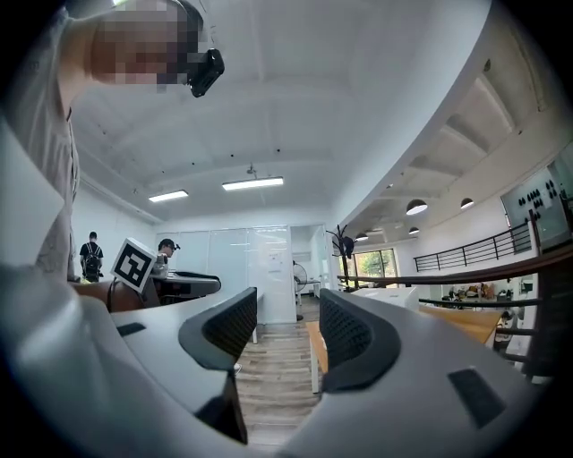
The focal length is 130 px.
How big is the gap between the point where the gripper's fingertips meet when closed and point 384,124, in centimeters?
189.3

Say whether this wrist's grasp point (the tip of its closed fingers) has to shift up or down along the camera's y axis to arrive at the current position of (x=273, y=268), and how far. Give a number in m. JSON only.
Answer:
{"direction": "down", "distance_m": 0.947}

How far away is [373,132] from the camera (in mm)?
1332

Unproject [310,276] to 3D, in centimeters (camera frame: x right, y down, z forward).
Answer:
(82.4, 190.9, 481.3)

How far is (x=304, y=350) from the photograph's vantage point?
1533 mm

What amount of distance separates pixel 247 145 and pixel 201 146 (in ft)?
3.314

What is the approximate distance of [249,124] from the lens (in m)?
2.122

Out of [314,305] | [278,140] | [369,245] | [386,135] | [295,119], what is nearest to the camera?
[386,135]

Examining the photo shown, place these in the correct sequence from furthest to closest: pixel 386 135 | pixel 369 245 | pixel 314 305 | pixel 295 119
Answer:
1. pixel 369 245
2. pixel 314 305
3. pixel 295 119
4. pixel 386 135

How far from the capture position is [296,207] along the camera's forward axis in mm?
3528

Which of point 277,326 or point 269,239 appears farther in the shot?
point 269,239

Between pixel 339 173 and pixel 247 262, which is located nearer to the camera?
pixel 339 173

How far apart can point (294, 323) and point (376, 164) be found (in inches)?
130.92

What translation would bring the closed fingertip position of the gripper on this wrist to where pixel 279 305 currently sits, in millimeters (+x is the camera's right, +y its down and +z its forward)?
(-180, 1732, 2649)

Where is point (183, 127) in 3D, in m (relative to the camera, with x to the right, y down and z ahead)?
(-2.051, -1.925, 1.881)

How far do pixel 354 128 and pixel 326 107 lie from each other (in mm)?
666

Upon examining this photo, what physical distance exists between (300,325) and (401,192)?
5.303 meters

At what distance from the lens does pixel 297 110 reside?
6.361ft

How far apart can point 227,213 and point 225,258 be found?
119.4cm

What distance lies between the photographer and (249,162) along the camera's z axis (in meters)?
2.897

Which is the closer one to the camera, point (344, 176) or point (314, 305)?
point (344, 176)

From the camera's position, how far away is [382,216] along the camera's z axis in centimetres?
542.4

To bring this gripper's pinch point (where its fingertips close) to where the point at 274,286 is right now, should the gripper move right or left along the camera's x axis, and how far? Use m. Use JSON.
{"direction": "left", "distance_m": 0.304}

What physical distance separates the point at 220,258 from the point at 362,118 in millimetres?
3932

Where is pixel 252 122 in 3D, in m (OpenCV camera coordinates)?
(-0.648, -1.914, 2.086)

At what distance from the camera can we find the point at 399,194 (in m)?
4.074

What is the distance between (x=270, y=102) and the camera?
178.4 cm
